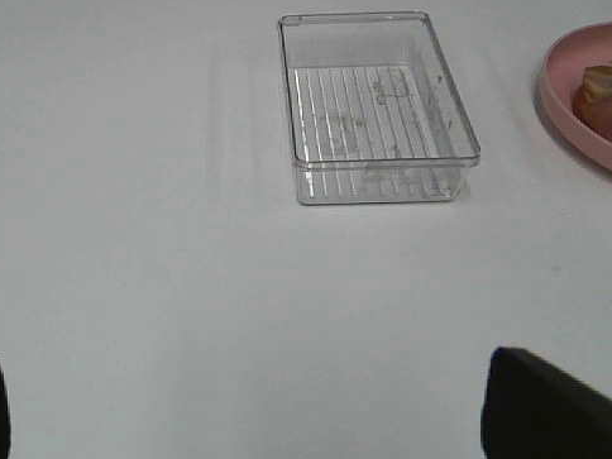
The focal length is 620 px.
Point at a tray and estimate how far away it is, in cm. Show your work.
Position in the image: (450, 96)
Edge pixels: (290, 111), (462, 105)
Apparent span = sqrt((462 - 290)**2 + (111 - 105)**2) = 172 px
True span ~ 14.3 cm
Depth = focal length * true span / apparent span = 620 * 14.3 / 172 = 51.5 cm
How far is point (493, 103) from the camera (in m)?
0.552
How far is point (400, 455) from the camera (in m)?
0.350
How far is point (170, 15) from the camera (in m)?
0.640
